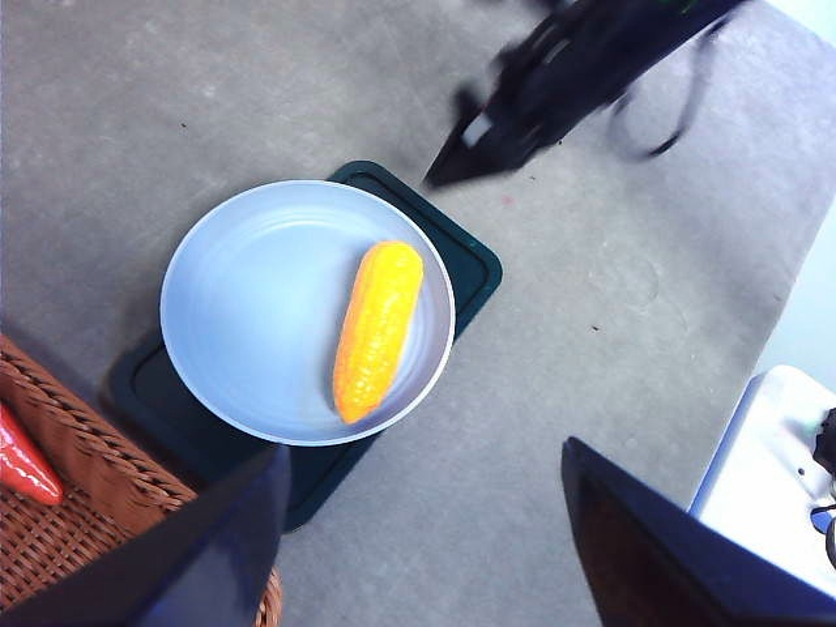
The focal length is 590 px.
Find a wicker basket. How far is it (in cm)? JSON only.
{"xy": [65, 524], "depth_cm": 35.4}
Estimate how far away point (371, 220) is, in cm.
47.6
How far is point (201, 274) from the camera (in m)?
0.432
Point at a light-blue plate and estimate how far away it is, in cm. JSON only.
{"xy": [250, 301], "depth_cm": 44.2}
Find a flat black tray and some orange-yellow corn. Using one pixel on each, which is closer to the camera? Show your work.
Flat black tray: at (464, 250), depth: about 49.7 cm
Orange-yellow corn: at (376, 328), depth: about 41.4 cm
Comparison: 41.4 < 49.7
Closer to the camera: orange-yellow corn
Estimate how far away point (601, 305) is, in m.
0.506
